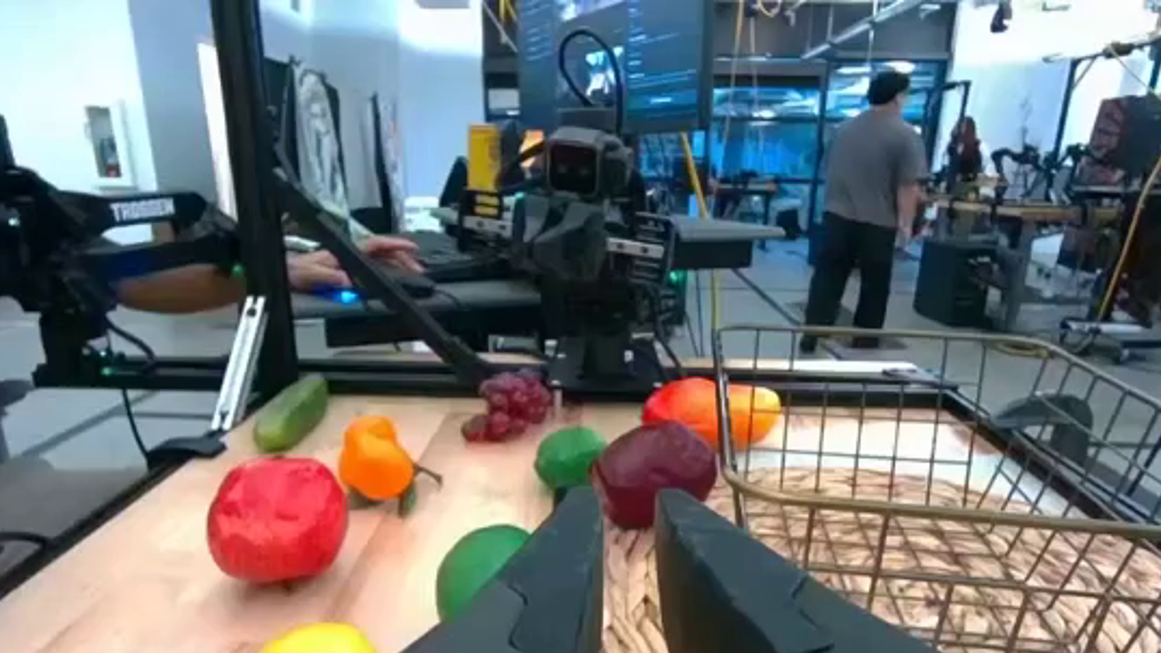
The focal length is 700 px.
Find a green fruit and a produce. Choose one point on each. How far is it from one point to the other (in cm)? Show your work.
Green fruit: pixel (476, 558), depth ≈ 35.0 cm
Produce: pixel (279, 515), depth ≈ 39.4 cm
Gap across the image ≈ 11.8 cm
Depth gap = 39.4 - 35.0 = 4.4 cm
Total distance = √(gap across the image² + depth gap²) = √(11.8² + 4.4²) = 12.6 cm
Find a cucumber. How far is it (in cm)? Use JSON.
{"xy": [295, 411], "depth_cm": 64.2}
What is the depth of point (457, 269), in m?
1.07
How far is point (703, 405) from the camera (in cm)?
61.3
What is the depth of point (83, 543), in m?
0.47
